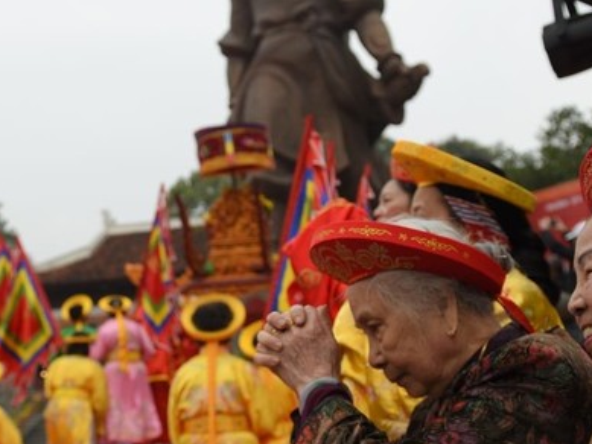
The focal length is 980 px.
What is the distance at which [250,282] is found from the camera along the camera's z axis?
11.7 meters

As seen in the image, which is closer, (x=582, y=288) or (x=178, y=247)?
(x=582, y=288)

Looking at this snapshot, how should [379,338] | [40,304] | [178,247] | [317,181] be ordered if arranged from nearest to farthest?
[379,338]
[317,181]
[40,304]
[178,247]

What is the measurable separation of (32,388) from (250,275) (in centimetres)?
635

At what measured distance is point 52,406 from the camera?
10018mm

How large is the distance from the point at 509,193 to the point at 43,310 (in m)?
8.83

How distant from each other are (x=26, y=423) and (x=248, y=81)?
639cm

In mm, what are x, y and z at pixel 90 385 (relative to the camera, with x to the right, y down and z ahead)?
(-2183, 1737, 10265)

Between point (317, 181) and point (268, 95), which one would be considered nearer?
point (317, 181)

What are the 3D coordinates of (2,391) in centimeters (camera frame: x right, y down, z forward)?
(-539, 311, 1761)

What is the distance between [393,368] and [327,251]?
247mm

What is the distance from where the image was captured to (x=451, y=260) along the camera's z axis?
1.78m

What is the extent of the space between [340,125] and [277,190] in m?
1.14

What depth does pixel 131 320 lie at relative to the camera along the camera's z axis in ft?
39.8

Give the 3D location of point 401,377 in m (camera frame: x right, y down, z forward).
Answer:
(0.19, 0.29, 1.85)

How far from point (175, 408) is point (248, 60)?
8163mm

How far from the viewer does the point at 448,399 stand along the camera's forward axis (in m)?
1.72

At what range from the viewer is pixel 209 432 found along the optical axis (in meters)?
5.78

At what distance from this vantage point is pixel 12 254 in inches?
429

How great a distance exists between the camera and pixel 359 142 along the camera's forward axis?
505 inches

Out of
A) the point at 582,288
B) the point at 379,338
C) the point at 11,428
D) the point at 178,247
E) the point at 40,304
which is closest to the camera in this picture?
the point at 582,288

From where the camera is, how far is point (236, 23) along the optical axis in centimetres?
1351

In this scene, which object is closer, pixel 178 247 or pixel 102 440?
pixel 102 440
